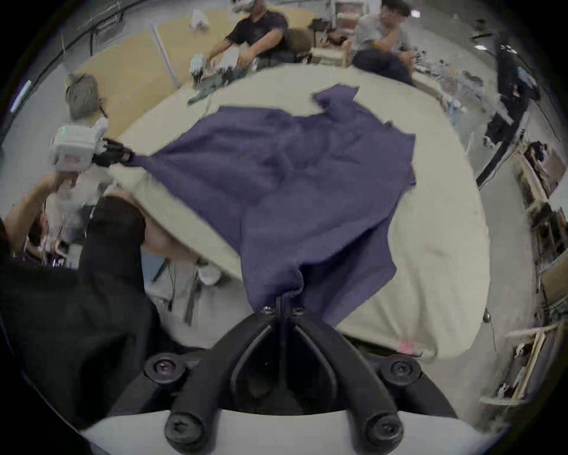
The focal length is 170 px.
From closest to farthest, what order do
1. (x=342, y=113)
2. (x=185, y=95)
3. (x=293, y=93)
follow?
(x=342, y=113) < (x=293, y=93) < (x=185, y=95)

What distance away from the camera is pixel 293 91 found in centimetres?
44.7

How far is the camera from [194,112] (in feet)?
1.587

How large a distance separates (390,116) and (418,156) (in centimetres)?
16.2

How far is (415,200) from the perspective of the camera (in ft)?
0.786

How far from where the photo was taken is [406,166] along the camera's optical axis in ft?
0.839

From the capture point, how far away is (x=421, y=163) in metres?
0.266

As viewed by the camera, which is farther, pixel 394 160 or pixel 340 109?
pixel 340 109

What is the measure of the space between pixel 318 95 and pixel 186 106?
59.5 centimetres

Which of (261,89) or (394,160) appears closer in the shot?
(394,160)

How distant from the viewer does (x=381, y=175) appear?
0.246 meters

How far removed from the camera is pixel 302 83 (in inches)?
19.04

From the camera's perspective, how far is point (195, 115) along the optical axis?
0.469 meters

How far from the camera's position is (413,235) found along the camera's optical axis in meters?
0.218

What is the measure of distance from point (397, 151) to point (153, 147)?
718 mm

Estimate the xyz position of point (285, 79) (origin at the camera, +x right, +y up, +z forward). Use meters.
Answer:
(0.004, 0.626, 0.530)

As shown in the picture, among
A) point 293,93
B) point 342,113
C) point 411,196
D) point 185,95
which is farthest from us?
point 185,95

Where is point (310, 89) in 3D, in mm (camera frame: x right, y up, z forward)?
(90, 479, 447)

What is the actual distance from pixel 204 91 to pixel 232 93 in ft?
0.843

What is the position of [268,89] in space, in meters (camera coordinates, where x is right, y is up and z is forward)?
(-0.057, 0.512, 0.483)

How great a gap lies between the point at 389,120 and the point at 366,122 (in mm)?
93

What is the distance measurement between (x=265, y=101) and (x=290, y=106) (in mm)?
99

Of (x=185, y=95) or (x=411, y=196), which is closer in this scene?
(x=411, y=196)
